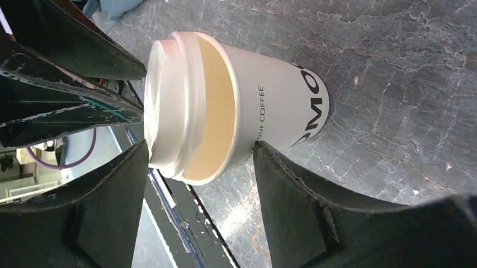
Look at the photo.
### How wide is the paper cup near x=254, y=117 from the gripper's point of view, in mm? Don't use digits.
one hundred nine millimetres

